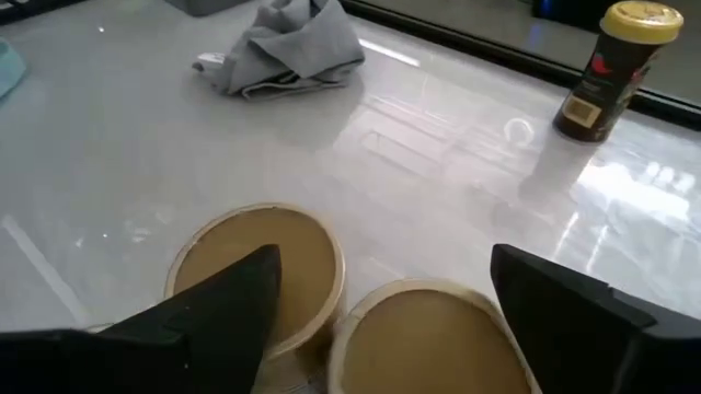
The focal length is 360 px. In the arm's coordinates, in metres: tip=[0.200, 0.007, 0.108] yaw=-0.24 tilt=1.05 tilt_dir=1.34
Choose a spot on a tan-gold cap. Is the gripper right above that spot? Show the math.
Tan-gold cap: at (643, 22)
Where the gripper would land: (385, 310)
Error right in the picture ≈ 0.201 m
Error up in the picture ≈ 0.211 m
Picture right, in the arm's axes = (cos(yaw), sin(yaw)) = (cos(-0.24), sin(-0.24)) = (0.971, -0.238)
Picture up, in the arm's axes = (-sin(yaw), cos(yaw)) = (0.238, 0.971)
Move = error right * picture right + error up * picture up = 0.201 * (0.971, -0.238) + 0.211 * (0.238, 0.971) = (0.245, 0.157) m
New position = tip + move = (0.200, 0.007) + (0.245, 0.157) = (0.445, 0.164) m
Distance to move = sqrt(0.245^2 + 0.157^2) = 0.291 m
Lined up (within 0.02 m)? 0.291 >= 0.02, so no
